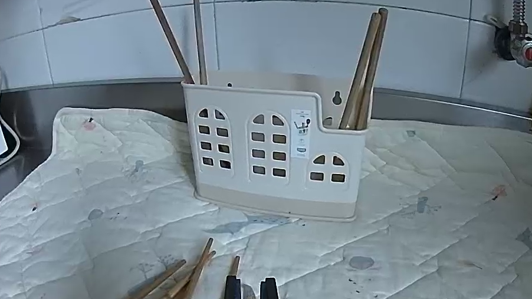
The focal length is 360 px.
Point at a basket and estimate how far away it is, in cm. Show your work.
Location: (268, 143)
Edges: (189, 136), (362, 151)
Span in pixels = √((362 − 189)² + (151 − 136)²) = 174 px
Physical span ≈ 18.6 cm
Distance = focal length × physical span ÷ span in pixels = 360 × 18.6 ÷ 174 = 38.5 cm
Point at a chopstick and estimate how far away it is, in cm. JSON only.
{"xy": [176, 50], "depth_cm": 33.7}
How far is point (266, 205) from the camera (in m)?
0.405
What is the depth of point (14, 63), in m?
0.578
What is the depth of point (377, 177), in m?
0.455
